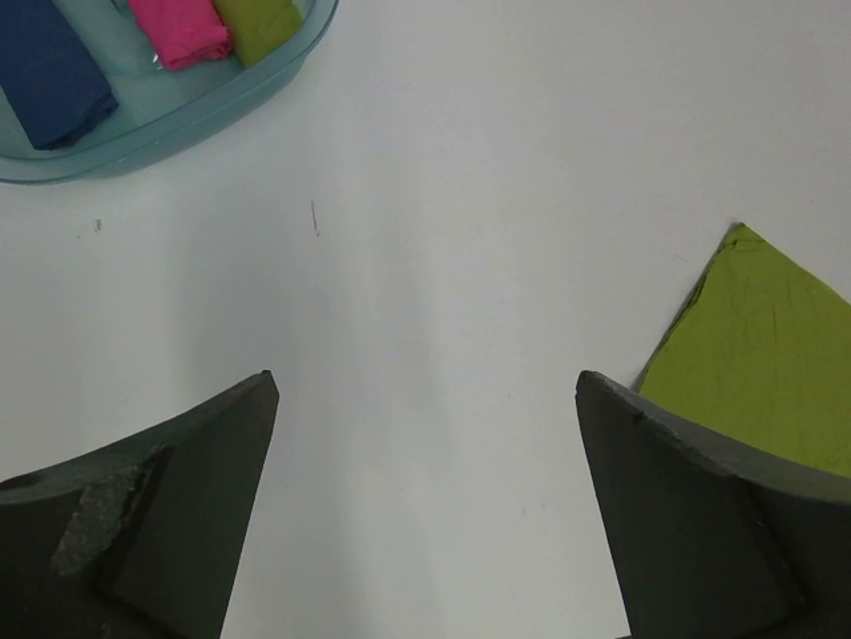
**How far must the arm move sideways so the gripper is aligned with the navy roll @ (60,96)?
A: 23 cm to the left
B: 23 cm to the right**
A: 23 cm to the left

**How far sideways must you move the gripper to be aligned with the lime-green roll @ (261,25)?
A: 11 cm to the right
B: 11 cm to the left**
B: 11 cm to the left

**Quick check: fingertips to the navy roll @ (60,96), along the approach axis, how far?
A: 48 cm
B: 23 cm**
B: 23 cm

**What's the remaining forward stroke to the lime-green roll @ (261,25)?
A: 16 cm
B: 28 cm
C: 9 cm
D: 47 cm**
B: 28 cm

